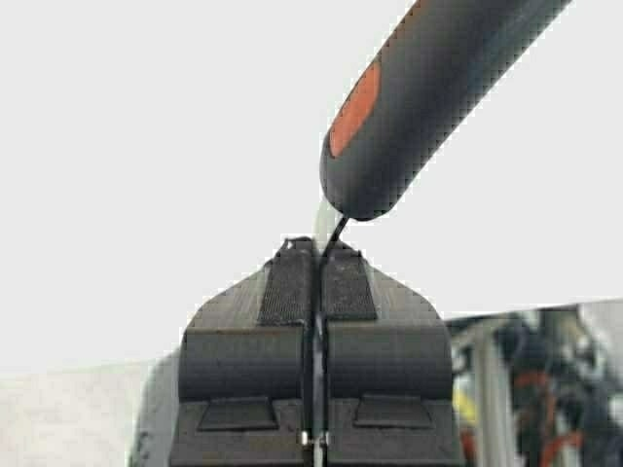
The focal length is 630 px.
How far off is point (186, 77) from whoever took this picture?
33.8 cm
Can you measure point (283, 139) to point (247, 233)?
6.6 cm
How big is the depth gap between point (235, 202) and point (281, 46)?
4.9 cm
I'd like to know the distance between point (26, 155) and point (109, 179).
5.2 cm
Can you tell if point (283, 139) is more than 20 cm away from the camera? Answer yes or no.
Yes
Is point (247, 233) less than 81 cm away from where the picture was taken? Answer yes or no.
Yes
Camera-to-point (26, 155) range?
37.6 cm
